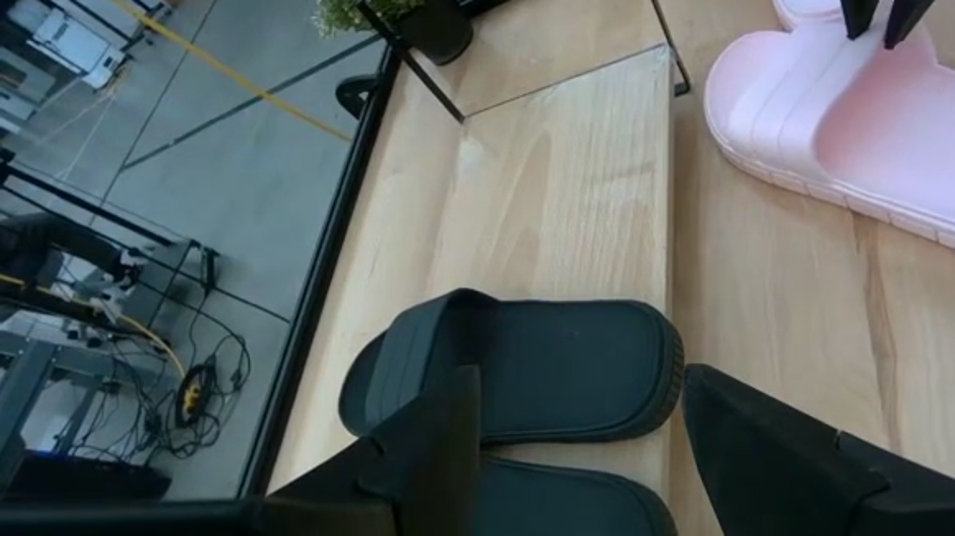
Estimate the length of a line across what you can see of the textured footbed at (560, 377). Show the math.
True span ≈ 7.8 cm
Edges: (559, 304), (562, 442)
Span in the image = √((562 - 559)² + (442 - 304)²) = 138 px
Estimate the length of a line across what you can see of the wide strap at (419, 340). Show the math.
True span ≈ 9.7 cm
Edges: (364, 406), (463, 289)
Span in the image = √((463 - 364)² + (406 - 289)²) = 153 px
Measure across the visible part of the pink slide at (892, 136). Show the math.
True span ≈ 10.2 cm
Edges: (865, 214), (928, 38)
Span in the image = √((928 - 865)² + (214 - 38)²) = 187 px
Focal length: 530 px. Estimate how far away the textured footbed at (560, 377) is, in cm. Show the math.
Depth = focal length · true span / span in the image = 530 · 7.8 / 138 = 30.0 cm
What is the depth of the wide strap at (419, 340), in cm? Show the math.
Depth = focal length · true span / span in the image = 530 · 9.7 / 153 = 33.6 cm
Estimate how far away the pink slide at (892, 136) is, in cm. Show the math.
Depth = focal length · true span / span in the image = 530 · 10.2 / 187 = 28.9 cm
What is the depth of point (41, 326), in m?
2.23
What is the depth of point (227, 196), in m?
2.95
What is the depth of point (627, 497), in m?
0.25
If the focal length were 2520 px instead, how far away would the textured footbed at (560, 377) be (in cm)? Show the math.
Depth = focal length · true span / span in the image = 2520 · 7.8 / 138 = 142.4 cm
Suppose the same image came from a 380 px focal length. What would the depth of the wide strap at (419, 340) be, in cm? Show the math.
Depth = focal length · true span / span in the image = 380 · 9.7 / 153 = 24.1 cm
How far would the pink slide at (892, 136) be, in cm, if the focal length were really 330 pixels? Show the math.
Depth = focal length · true span / span in the image = 330 · 10.2 / 187 = 18.0 cm
